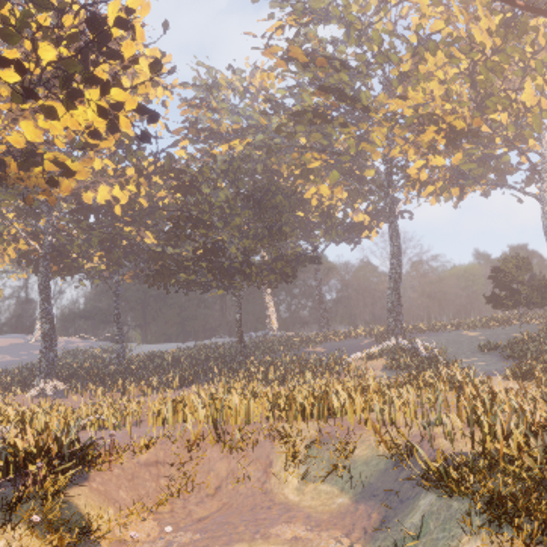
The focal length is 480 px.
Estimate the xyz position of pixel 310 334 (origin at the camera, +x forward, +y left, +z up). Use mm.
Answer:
(55528, -4408, -6957)

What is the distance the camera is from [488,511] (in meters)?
8.58

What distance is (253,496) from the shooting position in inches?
533

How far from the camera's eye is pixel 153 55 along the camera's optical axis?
78.4 ft

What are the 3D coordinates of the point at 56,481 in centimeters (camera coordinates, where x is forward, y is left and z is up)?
(1188, 506, -488)

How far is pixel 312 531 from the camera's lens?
1099cm

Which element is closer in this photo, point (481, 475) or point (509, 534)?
point (509, 534)

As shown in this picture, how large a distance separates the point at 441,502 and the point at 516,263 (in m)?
31.2

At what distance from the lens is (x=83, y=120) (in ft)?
73.1

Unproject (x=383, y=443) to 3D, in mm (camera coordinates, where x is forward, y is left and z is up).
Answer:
(13571, -3114, -4757)

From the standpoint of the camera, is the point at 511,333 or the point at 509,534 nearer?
the point at 509,534

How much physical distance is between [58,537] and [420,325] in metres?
45.0

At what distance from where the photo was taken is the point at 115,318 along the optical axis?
50640 millimetres

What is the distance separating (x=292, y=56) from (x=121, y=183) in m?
19.7

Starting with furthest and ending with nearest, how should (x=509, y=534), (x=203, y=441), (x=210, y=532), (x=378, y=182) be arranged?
1. (x=378, y=182)
2. (x=203, y=441)
3. (x=210, y=532)
4. (x=509, y=534)

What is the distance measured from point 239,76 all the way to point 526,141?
130ft

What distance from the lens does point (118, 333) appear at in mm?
50416

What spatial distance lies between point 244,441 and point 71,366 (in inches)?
1577

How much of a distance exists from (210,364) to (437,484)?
34.8 m

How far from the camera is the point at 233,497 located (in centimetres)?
1364

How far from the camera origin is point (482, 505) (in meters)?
8.76

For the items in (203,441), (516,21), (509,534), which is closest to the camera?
(509,534)

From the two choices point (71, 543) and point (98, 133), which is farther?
point (98, 133)
